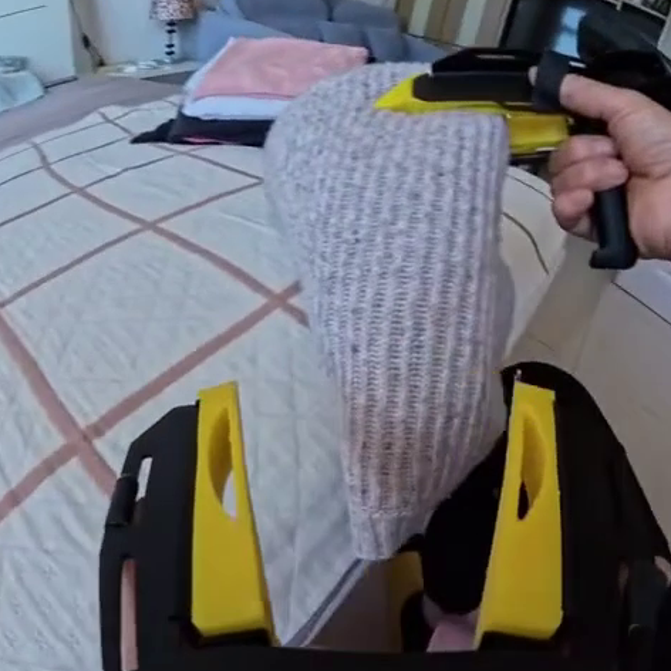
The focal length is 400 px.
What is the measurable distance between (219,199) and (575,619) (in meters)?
0.530

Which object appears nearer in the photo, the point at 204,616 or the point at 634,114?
the point at 204,616

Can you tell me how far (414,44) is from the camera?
309.7 centimetres

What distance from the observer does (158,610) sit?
58 mm

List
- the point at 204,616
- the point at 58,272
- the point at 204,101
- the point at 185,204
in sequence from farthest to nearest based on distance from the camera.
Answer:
the point at 204,101, the point at 185,204, the point at 58,272, the point at 204,616

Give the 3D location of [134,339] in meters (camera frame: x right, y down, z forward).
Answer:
(-0.158, 0.000, 0.294)

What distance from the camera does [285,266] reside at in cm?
38.6

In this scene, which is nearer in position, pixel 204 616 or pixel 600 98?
pixel 204 616

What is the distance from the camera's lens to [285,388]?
0.901ft

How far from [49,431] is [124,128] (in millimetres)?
808

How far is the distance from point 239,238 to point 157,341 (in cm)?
17.0

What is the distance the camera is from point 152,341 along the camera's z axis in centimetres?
29.5

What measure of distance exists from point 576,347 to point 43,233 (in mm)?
1639

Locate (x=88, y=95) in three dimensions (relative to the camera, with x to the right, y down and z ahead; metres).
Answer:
(-0.865, -0.860, 1.128)

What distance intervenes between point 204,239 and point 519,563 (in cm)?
42.0

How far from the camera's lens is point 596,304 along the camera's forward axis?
1666mm

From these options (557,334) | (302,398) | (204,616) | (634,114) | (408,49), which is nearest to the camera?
(204,616)

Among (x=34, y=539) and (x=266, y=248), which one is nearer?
(x=34, y=539)

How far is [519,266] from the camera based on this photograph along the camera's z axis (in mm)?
489

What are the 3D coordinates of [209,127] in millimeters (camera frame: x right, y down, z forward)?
(-227, -376, 654)

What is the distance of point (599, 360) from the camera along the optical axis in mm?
1363

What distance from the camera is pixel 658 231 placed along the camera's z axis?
0.579 ft

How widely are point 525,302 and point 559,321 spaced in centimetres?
123.8
